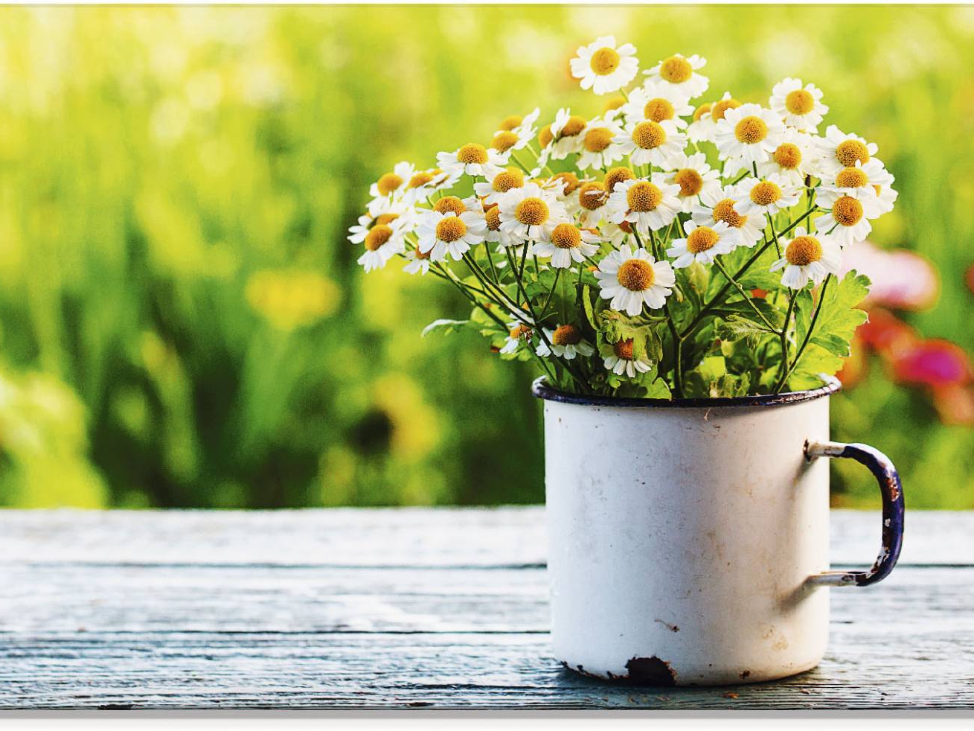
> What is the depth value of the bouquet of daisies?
60.9 cm.
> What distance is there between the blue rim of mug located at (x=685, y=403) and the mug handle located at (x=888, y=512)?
7.2 cm.
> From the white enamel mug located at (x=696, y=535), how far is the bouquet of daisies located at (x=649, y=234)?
8.9 cm.
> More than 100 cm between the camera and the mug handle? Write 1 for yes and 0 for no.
0
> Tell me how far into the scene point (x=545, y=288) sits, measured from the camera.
60.5 cm.
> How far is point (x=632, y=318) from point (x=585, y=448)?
4.5 cm.
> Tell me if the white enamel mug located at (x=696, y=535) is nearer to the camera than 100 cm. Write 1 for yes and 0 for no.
1
